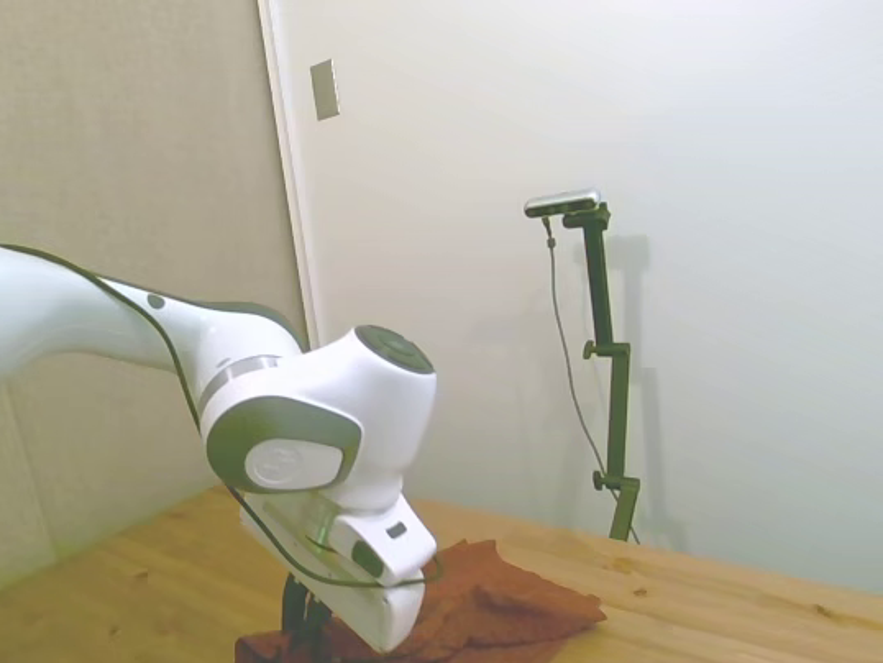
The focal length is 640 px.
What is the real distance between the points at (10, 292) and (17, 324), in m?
0.02
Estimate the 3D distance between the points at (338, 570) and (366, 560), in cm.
5.5
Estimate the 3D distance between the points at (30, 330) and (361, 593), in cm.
33.7
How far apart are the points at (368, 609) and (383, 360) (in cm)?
22.8
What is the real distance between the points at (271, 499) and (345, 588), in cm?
11.0
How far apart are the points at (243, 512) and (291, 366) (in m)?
0.23
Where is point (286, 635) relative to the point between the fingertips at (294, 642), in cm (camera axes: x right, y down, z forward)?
-0.7, -1.1, -1.1
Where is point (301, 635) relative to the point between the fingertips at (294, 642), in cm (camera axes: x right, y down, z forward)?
0.9, -1.7, -2.6
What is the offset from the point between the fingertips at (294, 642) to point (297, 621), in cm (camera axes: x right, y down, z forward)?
0.5, -2.8, -1.7
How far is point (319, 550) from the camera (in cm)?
58.3
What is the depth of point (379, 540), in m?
0.52
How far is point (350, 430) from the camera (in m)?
0.47
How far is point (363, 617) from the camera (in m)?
0.56
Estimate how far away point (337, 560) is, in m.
0.57
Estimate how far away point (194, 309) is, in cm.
52.9
